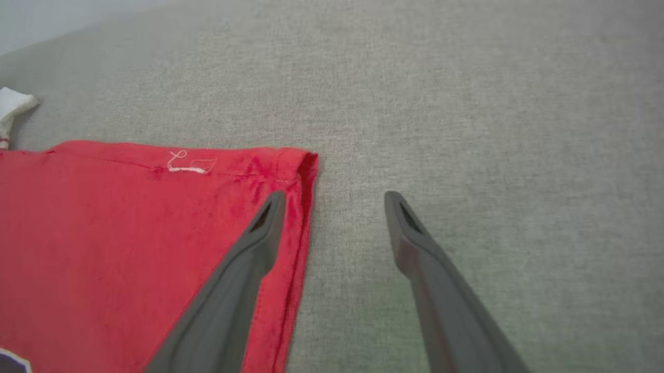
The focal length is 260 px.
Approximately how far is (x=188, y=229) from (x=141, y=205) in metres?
0.039

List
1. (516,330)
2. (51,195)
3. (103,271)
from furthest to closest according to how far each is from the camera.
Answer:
(51,195)
(103,271)
(516,330)

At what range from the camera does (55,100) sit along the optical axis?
223mm

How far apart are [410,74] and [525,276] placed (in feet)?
0.414

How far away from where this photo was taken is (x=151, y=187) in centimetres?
15.3

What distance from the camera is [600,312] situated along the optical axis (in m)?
0.100

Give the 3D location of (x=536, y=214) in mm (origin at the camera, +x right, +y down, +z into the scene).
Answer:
(96, 15, 117)

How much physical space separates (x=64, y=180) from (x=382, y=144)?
0.221 m

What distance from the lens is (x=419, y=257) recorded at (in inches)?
3.03

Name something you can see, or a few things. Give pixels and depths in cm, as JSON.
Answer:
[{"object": "red cloth", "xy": [129, 233], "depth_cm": 14.6}]

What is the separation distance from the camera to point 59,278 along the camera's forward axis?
14.4 cm

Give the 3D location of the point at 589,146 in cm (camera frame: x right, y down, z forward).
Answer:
(13.2, -1.9, 12.5)

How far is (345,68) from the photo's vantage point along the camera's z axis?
0.171 m

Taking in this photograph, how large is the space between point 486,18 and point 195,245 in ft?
0.770

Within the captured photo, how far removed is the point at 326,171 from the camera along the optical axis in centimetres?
14.1

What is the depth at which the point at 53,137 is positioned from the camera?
200mm

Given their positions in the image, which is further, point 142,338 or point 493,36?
point 493,36

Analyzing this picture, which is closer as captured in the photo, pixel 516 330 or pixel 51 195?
pixel 516 330
